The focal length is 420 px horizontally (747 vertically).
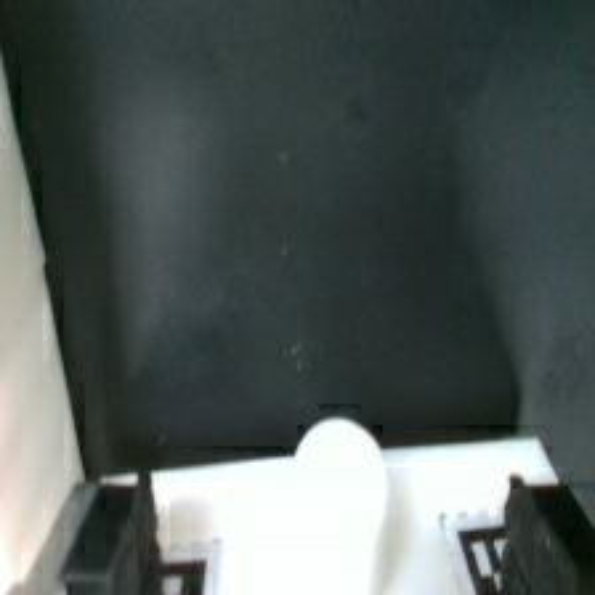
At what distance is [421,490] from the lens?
0.317 feet

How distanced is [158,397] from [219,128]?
43 mm

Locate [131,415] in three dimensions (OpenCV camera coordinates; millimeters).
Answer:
(-44, 18, 108)

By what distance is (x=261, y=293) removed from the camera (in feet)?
0.331

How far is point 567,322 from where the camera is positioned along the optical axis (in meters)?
0.109

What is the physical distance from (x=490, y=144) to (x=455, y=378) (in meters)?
0.036

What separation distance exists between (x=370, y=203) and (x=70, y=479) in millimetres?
83

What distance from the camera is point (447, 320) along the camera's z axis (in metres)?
0.107

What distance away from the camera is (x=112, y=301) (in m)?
0.099

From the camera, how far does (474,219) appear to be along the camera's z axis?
0.328ft

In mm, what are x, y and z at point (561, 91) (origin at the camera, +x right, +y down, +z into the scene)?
(58, -25, 93)

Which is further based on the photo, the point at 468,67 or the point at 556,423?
the point at 556,423

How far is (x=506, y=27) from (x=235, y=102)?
5.8cm

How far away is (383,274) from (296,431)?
33 millimetres

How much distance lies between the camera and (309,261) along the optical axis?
0.100m

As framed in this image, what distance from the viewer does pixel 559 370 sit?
0.372 ft

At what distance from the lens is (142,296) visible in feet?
0.325

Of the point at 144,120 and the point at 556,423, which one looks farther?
the point at 556,423

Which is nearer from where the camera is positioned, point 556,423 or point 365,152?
point 365,152

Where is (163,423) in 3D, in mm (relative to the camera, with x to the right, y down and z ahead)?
(-36, 19, 109)
